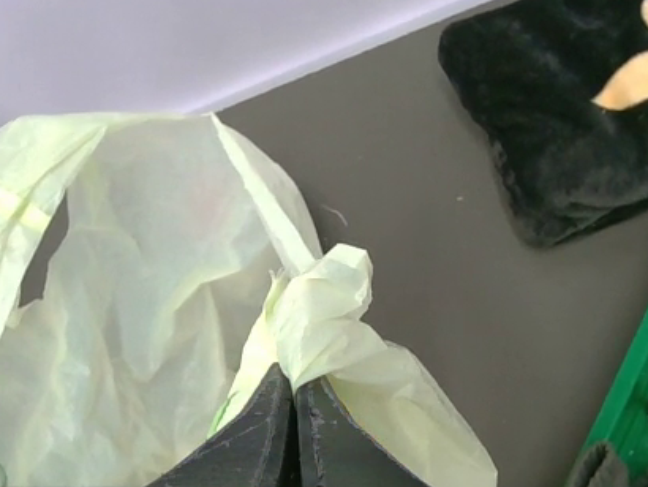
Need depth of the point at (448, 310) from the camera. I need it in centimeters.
About 51.2 cm.
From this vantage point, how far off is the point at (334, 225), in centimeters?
Roughly 60.2 cm from the viewpoint.
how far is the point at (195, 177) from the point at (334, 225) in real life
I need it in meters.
My estimate is 0.287 m.
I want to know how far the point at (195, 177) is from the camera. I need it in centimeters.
That's 32.6 cm.
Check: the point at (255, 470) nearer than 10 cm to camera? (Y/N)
Y
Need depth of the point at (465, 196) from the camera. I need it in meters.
It's 0.557 m away.
